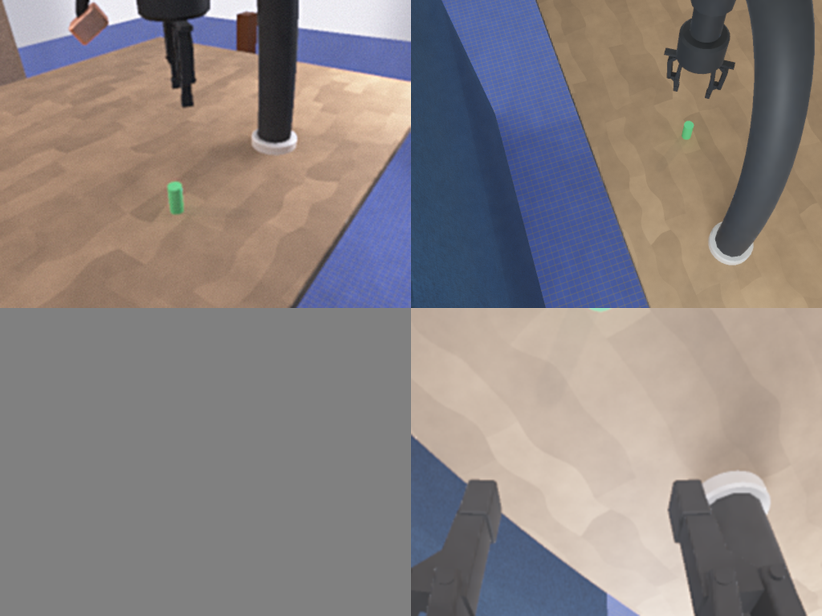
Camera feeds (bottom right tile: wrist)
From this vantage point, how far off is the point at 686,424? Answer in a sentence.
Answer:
Seen from the camera, the point at 686,424 lies at a depth of 35.2 centimeters.
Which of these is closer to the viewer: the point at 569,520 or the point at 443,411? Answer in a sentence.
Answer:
Between the point at 443,411 and the point at 569,520, the nearer to the camera turns out to be the point at 443,411.
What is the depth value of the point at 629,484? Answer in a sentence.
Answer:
The camera is separated from the point at 629,484 by 39.5 centimeters.
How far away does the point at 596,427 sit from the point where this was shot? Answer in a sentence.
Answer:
In this image, the depth of the point at 596,427 is roughly 34.7 centimeters.
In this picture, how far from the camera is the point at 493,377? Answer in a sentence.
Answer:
The camera sees the point at 493,377 at a depth of 30.8 centimeters.
